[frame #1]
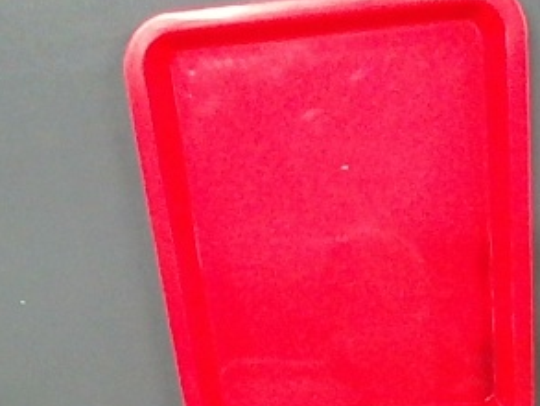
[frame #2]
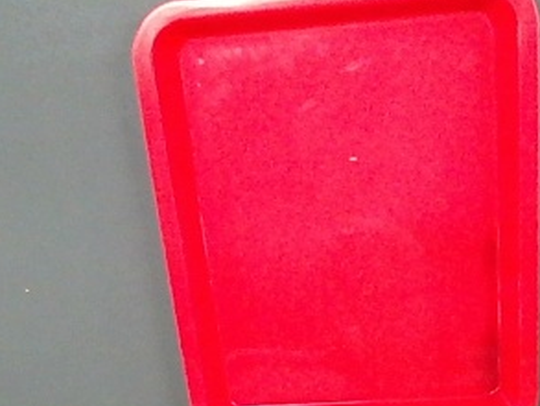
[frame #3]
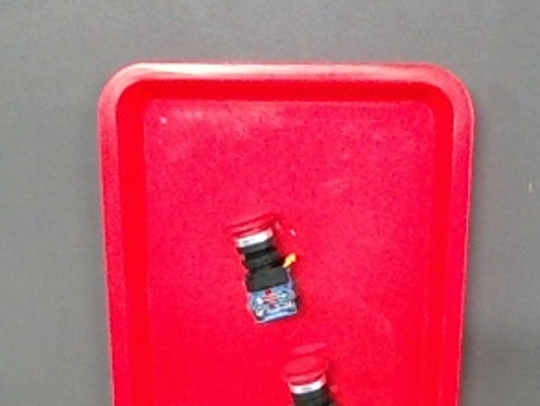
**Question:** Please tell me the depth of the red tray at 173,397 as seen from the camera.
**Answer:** The red tray at 173,397 appears at a camera distance of 57.2 cm.

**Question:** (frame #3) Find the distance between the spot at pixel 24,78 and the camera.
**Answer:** The depth of the spot at pixel 24,78 is 56.5 cm.

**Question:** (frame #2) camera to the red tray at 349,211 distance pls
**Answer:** By my estimate, the red tray at 349,211 is 52.1 cm from the camera.

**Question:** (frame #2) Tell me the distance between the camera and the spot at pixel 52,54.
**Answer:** The camera sees the spot at pixel 52,54 at a depth of 53.0 cm.

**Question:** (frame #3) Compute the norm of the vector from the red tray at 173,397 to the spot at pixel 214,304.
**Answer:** The segment joining the red tray at 173,397 and the spot at pixel 214,304 has a length of 8.6 cm.

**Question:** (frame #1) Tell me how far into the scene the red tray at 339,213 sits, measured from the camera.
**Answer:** The red tray at 339,213 lies at roughly 52.2 cm from the camera.

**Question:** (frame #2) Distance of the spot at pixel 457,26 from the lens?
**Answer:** The camera is separated from the spot at pixel 457,26 by 48.5 cm.

